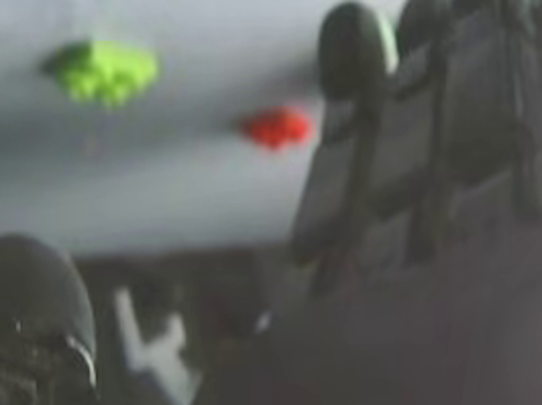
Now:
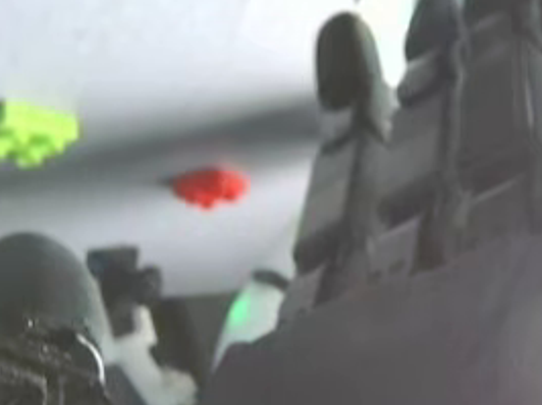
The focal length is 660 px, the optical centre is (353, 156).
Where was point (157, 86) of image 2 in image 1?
[227, 25]
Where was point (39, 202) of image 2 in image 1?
[122, 143]
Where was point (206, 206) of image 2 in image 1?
[273, 146]
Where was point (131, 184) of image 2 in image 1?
[204, 126]
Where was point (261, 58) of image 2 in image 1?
out of view
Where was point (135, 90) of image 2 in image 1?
[207, 30]
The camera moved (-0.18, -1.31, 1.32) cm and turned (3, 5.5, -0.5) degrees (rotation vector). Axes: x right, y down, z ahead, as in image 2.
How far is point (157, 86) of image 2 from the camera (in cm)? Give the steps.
Same point in image 1: (227, 25)
Lens distortion: small
Corrected for the turn = (227, 25) rotated by (-3, -5.5, 0.5) degrees = (162, 57)
Shift in y = 57 - 86 = -29 px
Pixels from centre = 57 - 156 = -99 px
Depth = (focal length × move down - pixels from centre × move ahead) / shift = (660 × (-1.31) - (-99) × 1.32) / (-29) = (-864.6 - (-130.68)) / (-29) = -733.92 / (-29) = 25.3 cm
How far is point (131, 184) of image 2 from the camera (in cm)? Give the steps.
Same point in image 1: (204, 126)
Lens distortion: small
Corrected for the turn = (204, 126) rotated by (-3, -5.5, 0.5) degrees = (136, 159)
Shift in y = 159 - 184 = -25 px
Pixels from centre = 159 - 156 = 3 px
Depth = (focal length × move down - pixels from centre × move ahead) / shift = (660 × (-1.31) - 3 × 1.32) / (-25) = (-864.6 - 3.96) / (-25) = -868.56 / (-25) = 34.7 cm
